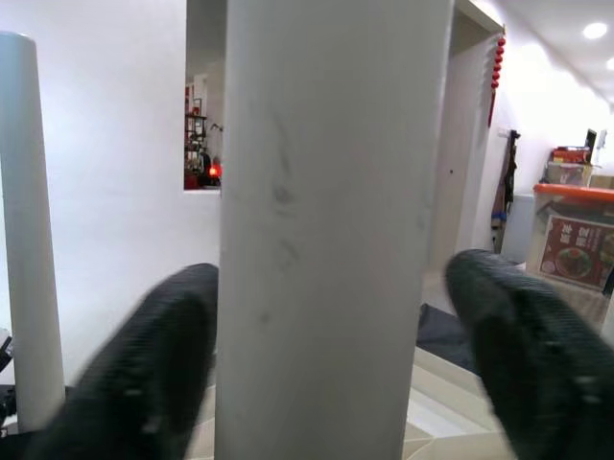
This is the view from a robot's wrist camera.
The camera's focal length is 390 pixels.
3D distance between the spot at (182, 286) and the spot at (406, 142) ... 5 centimetres.
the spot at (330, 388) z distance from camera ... 7 centimetres.
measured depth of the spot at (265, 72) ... 6 centimetres.
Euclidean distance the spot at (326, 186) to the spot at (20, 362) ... 40 centimetres.
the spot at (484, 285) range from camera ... 8 centimetres.
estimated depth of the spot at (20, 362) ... 34 centimetres.
